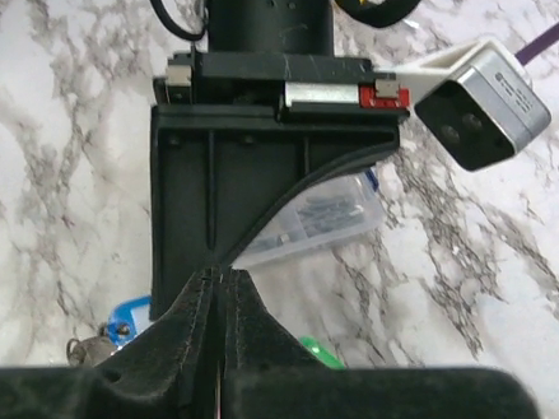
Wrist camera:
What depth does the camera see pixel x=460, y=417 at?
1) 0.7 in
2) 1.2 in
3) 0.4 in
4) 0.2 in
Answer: 2
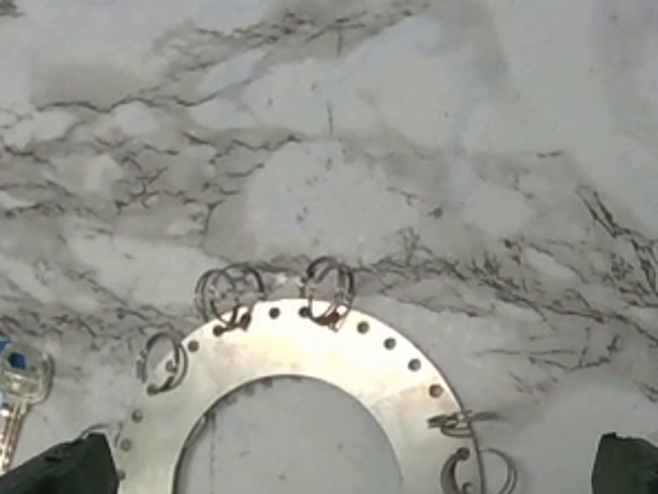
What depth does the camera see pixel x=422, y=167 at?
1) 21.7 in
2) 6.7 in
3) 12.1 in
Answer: 3
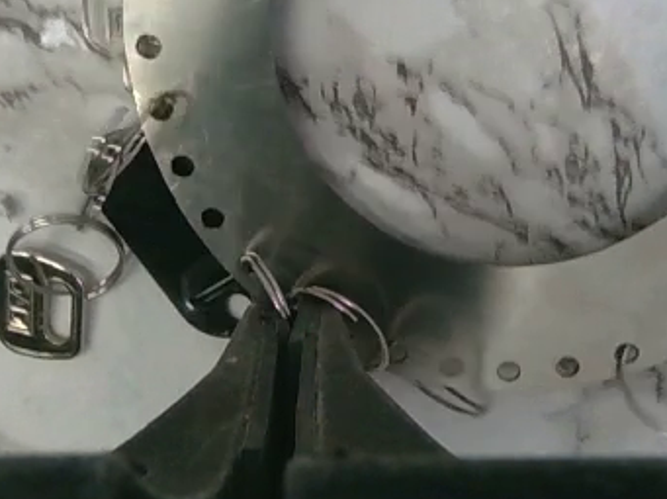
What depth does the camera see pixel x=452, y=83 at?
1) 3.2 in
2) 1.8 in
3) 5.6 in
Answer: 3
